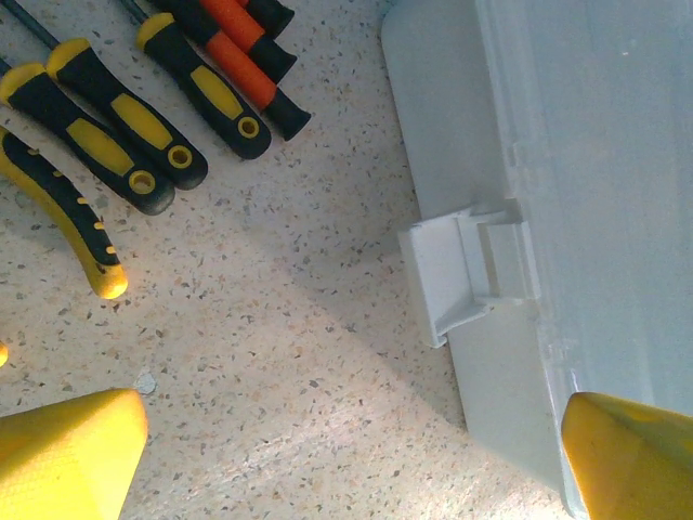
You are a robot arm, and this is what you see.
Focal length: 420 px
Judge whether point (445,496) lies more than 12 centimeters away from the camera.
Yes
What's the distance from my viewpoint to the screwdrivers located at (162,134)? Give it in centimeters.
The depth of the screwdrivers located at (162,134) is 15.1 centimeters.
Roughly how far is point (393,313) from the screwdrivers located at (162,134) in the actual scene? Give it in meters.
Straight-line distance, point (393,313) to the screwdrivers located at (162,134): 0.136 meters.
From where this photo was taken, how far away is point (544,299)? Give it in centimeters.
The camera is separated from point (544,299) by 15.8 centimeters.
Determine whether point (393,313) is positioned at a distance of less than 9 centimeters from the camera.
No
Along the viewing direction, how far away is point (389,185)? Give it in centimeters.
The camera sees point (389,185) at a depth of 21.8 centimeters.
